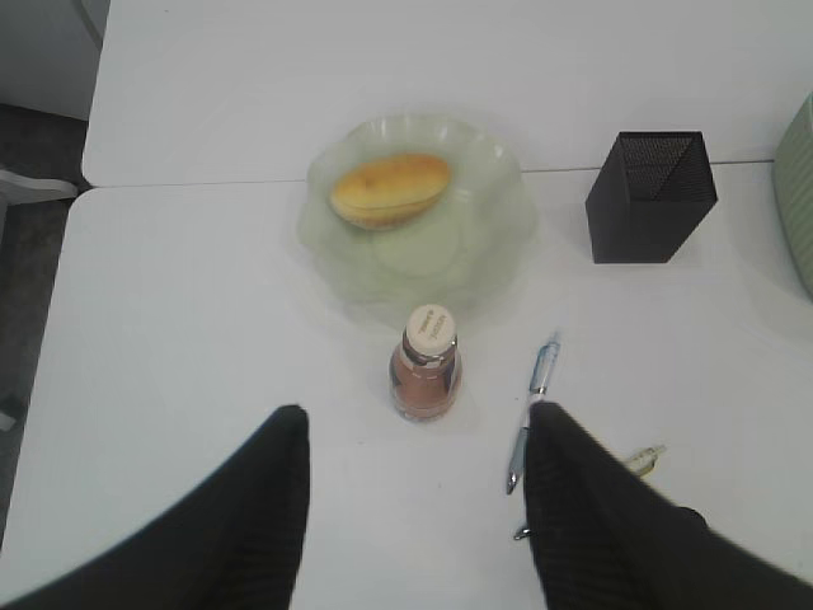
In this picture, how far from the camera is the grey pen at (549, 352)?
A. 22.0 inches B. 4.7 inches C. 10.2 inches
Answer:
A. 22.0 inches
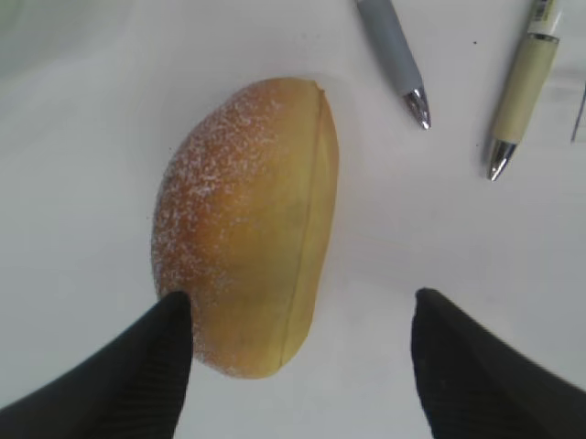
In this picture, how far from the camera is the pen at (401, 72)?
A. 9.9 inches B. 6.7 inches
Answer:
B. 6.7 inches
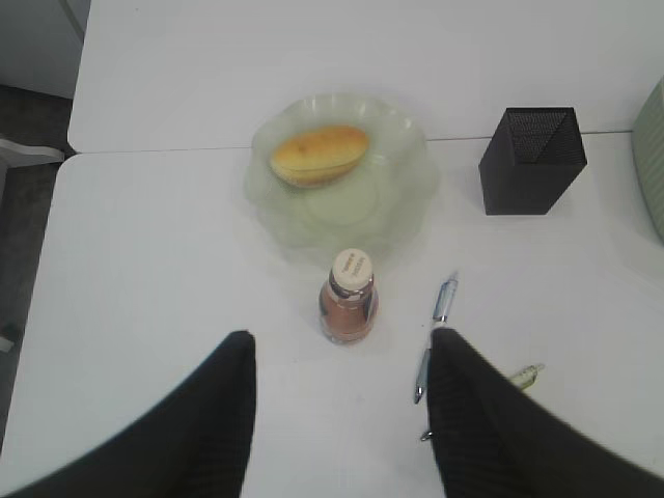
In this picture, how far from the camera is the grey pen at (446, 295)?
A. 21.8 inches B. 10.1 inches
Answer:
A. 21.8 inches
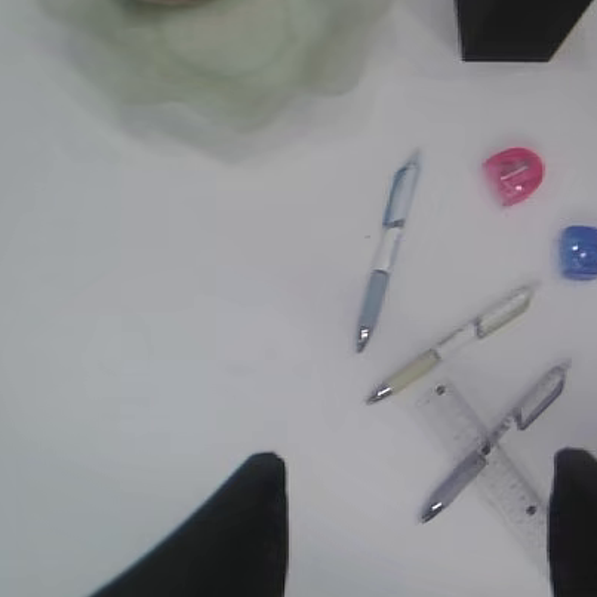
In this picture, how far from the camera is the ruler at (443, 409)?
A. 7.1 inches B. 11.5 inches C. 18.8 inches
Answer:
C. 18.8 inches
